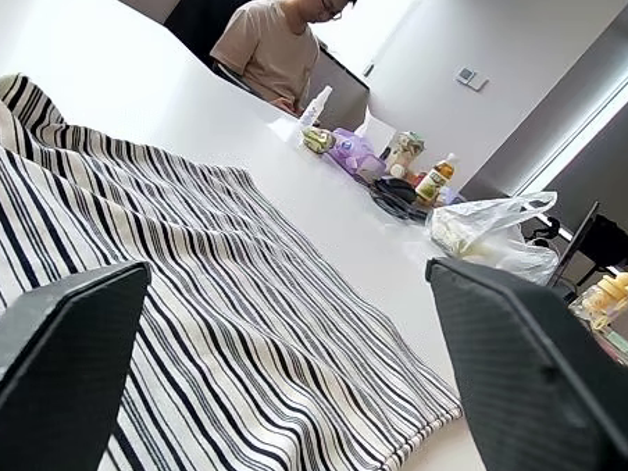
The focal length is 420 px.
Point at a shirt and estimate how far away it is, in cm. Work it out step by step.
Position in the image: (260, 49)
Opposite edges: (233, 17), (308, 78)
Span in the image = sqrt((308 - 233)**2 + (78 - 17)**2) = 97 px
Actual span ~ 40.6 cm
Depth = focal length * actual span / span in the image = 420 * 40.6 / 97 = 175.8 cm
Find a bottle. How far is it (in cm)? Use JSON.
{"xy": [439, 177], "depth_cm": 116.1}
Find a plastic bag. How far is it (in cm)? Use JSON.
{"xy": [480, 232], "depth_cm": 86.3}
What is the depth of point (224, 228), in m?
0.342
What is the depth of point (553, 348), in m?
0.060
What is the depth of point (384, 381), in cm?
29.6
